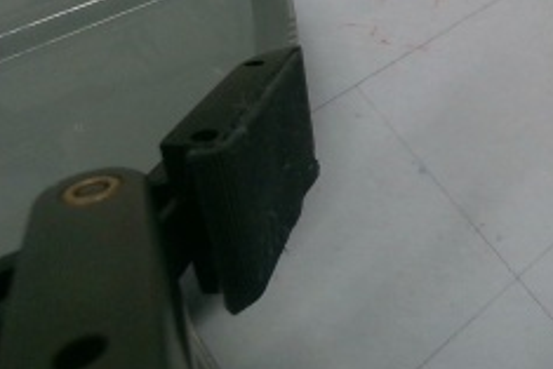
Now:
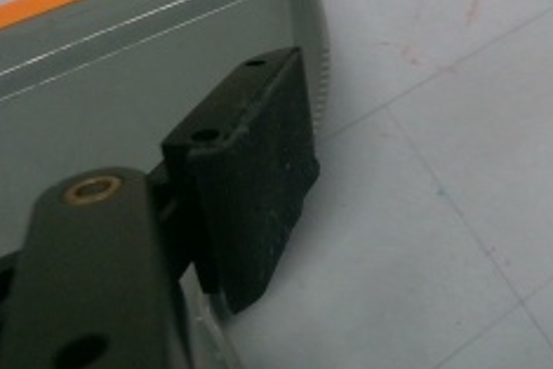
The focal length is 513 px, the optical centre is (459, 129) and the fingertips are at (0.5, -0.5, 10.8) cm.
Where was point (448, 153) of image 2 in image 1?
[426, 130]
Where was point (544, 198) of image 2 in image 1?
[530, 170]
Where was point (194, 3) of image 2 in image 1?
out of view
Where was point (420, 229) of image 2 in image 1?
[403, 209]
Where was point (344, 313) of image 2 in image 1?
[328, 304]
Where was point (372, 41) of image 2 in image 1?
[339, 22]
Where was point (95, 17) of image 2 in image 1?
[37, 3]
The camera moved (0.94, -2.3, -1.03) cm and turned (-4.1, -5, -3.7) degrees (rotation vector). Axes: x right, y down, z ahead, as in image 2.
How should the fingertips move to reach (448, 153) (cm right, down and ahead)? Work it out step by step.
Match in image 1: (426, 130)
Lens distortion: small
Corrected for the turn = (426, 130) rotated by (4.1, 5, 3.7) degrees = (472, 93)
Parallax in y = 93 - 153 = -60 px
Pixels from centre = 93 - 129 = -36 px
Depth = (focal length · move down - pixels from centre · move ahead) / parallax = (513 · (-2.3) - (-36) · (-1.03)) / (-60) = (-1179.9 - 37.08) / (-60) = -1216.98 / (-60) = 20.3 cm
Right of the camera = (x - centre x) · depth / focal length = (448 - 459) · 20.3 / 513 = -0.4 cm
Down from the camera = (y - centre y) · depth / focal length = (153 - 129) · 20.3 / 513 = 0.9 cm
Offset = (right, down, depth) - fingertips = (-0.4, 0.9, 20.3) - (0.5, -0.5, 10.8) = (-0.9, 1.4, 9.5) cm
Between the fingers? no
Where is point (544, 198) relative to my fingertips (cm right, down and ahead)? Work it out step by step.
Match in image 1: (530, 170)
Lens distortion: small
Corrected for the turn = (530, 170) rotated by (4.1, 5, 3.7) degrees = (574, 140)
Parallax in y = 140 - 198 = -58 px
Pixels from centre = 140 - 129 = 11 px
Depth = (focal length · move down - pixels from centre · move ahead) / parallax = (513 · (-2.3) - 11 · (-1.03)) / (-58) = (-1179.9 - (-11.33)) / (-58) = -1168.57 / (-58) = 20.1 cm
Right of the camera = (x - centre x) · depth / focal length = (544 - 459) · 20.1 / 513 = 3.3 cm
Down from the camera = (y - centre y) · depth / focal length = (198 - 129) · 20.1 / 513 = 2.7 cm
Offset = (right, down, depth) - fingertips = (3.3, 2.7, 20.1) - (0.5, -0.5, 10.8) = (2.8, 3.2, 9.3) cm
Between the fingers? no
